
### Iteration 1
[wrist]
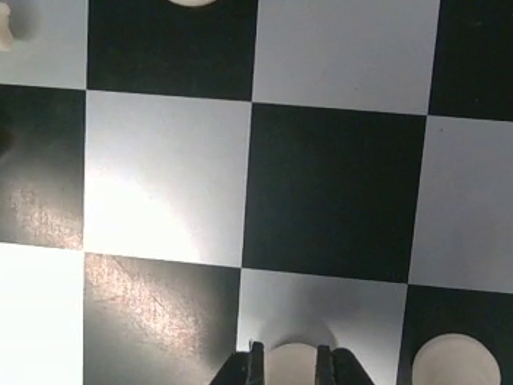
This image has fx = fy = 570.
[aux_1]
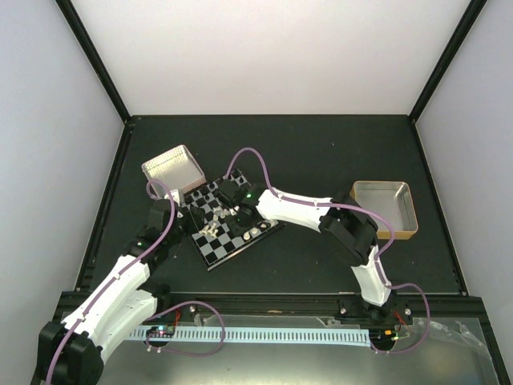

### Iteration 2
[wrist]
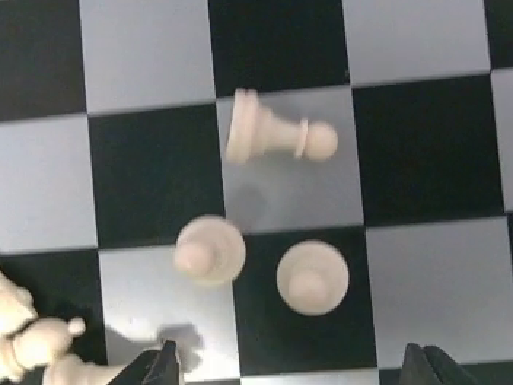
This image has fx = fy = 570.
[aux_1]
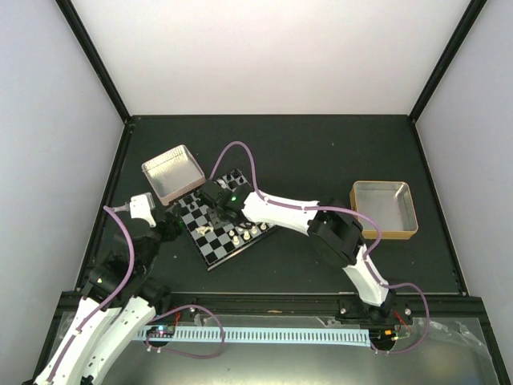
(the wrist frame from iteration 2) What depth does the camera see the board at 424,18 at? 12.8 centimeters
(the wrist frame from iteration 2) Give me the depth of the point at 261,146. 12.2 centimeters
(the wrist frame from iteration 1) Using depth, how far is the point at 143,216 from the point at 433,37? 6.3 centimeters
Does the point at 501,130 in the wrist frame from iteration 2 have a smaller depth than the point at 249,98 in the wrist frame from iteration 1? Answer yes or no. No
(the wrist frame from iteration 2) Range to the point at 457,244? 12.7 centimeters
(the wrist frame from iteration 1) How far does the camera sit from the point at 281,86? 10.3 centimeters
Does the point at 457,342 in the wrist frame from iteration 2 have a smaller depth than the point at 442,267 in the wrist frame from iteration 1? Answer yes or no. No
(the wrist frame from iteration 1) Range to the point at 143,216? 11.1 centimeters
